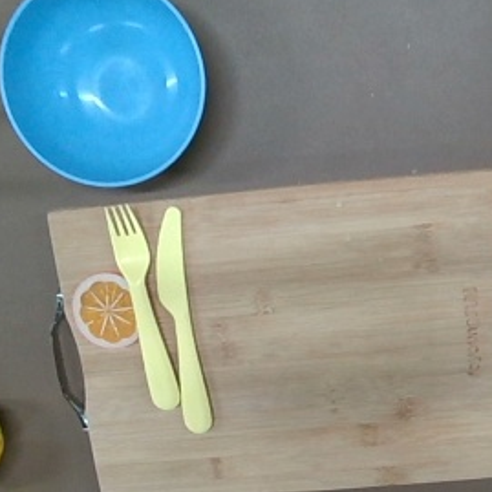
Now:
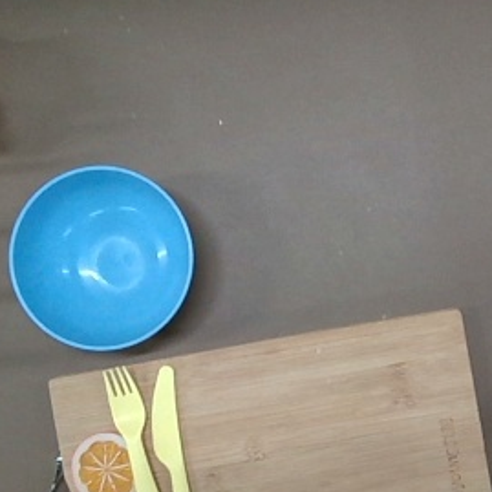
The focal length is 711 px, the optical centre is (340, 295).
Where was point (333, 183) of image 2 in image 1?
[371, 12]
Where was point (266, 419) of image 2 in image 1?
[277, 273]
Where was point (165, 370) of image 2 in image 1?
[172, 212]
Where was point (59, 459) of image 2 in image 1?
[59, 296]
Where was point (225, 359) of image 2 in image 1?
[237, 205]
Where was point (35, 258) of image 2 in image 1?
[29, 76]
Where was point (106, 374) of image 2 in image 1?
[109, 211]
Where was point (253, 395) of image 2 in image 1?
[265, 246]
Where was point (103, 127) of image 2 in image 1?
out of view
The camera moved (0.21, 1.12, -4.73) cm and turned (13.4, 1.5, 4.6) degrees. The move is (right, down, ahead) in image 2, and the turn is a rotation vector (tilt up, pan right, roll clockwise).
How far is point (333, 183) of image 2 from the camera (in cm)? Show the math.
Match in image 1: (371, 12)
Lens distortion: small
Corrected for the turn = (371, 12) rotated by (-13.4, -1.5, -4.6) degrees = (336, 190)
Disparity in y = 190 − 183 = 7 px, too small to triangulate
Estimated depth ≈ 57.0 cm
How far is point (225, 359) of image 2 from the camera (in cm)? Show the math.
Match in image 1: (237, 205)
Lens distortion: small
Corrected for the turn = (237, 205) rotated by (-13.4, -1.5, -4.6) degrees = (218, 381)
Disparity in y = 381 − 359 = 22 px
Pixels from centre = 381 − 295 = 86 px
Depth = (focal length × move down − pixels from centre × move ahead) / disparity = (711 × 1.12 − 86 × (-4.73)) / 22 = (796.32 − (-406.78)) / 22 = 1203.1 / 22 = 54.7 cm
